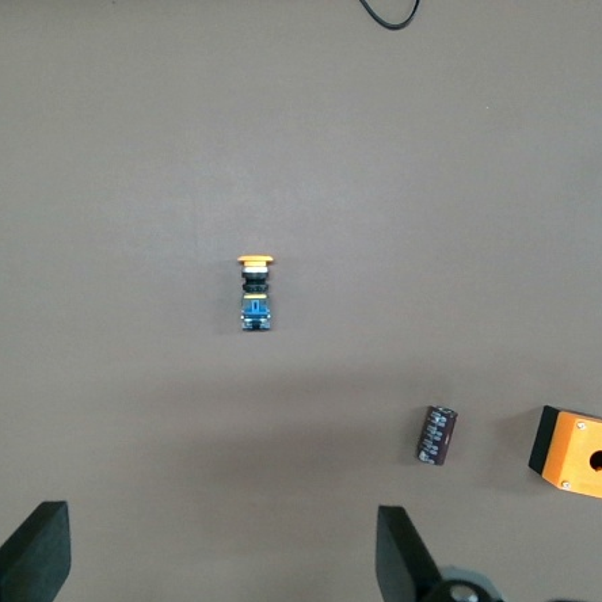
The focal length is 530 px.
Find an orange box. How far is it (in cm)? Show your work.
Pixel: (582, 453)
Endpoints: (574, 491), (594, 416)
Span in the image = √((594 - 574)² + (491 - 416)²) = 78 px
Real span ≈ 8.1 cm
Distance from the camera = focal length × real span / span in the image = 530 × 8.1 / 78 = 55.0 cm
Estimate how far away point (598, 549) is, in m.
0.619
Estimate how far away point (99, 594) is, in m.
0.628
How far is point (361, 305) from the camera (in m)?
0.595
